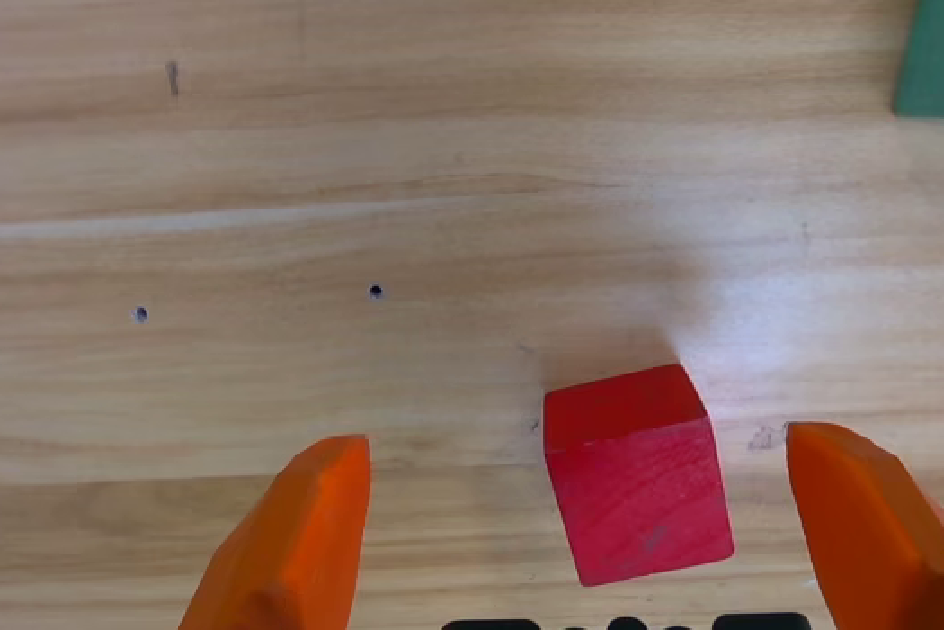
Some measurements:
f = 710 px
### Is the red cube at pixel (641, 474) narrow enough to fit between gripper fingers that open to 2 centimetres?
no

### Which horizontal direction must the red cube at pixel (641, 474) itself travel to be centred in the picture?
left

